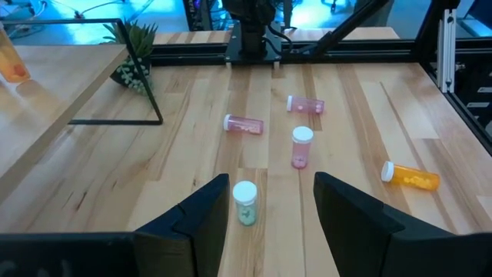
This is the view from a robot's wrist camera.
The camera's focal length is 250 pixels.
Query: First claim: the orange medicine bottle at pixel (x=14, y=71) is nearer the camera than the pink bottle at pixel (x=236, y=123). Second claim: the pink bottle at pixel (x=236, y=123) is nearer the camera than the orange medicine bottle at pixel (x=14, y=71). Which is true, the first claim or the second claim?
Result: The first claim.
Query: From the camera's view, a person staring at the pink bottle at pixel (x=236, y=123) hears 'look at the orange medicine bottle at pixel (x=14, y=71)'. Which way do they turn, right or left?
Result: Left.
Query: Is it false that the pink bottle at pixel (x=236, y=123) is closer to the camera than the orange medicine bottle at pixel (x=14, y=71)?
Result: Yes.
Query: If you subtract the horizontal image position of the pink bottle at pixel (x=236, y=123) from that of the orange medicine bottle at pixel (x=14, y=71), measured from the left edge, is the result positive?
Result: No.
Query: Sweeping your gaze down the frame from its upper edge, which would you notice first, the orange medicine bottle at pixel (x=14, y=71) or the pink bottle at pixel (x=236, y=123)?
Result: The orange medicine bottle.
